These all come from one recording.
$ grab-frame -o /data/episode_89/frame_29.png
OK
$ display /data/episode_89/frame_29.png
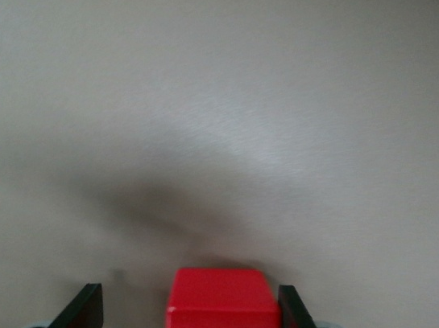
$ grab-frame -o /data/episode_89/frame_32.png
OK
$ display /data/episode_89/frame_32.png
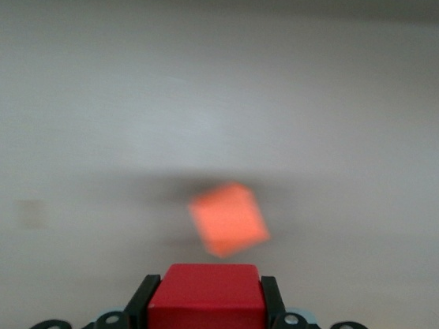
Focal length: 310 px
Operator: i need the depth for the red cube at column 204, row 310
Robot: 120 millimeters
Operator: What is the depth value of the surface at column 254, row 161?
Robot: 317 millimeters
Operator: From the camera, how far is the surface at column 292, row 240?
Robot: 324 millimeters
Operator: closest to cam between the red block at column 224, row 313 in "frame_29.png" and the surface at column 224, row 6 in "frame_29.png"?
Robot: the red block at column 224, row 313 in "frame_29.png"
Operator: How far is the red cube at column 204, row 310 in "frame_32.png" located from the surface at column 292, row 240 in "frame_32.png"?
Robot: 222 millimeters
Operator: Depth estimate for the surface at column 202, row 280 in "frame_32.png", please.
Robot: 143 millimeters
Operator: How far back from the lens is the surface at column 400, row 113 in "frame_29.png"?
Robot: 176 millimeters
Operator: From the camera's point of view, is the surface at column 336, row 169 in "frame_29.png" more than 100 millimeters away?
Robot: yes
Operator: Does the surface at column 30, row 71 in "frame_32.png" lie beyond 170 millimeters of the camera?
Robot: yes
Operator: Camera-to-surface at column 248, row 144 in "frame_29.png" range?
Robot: 171 millimeters
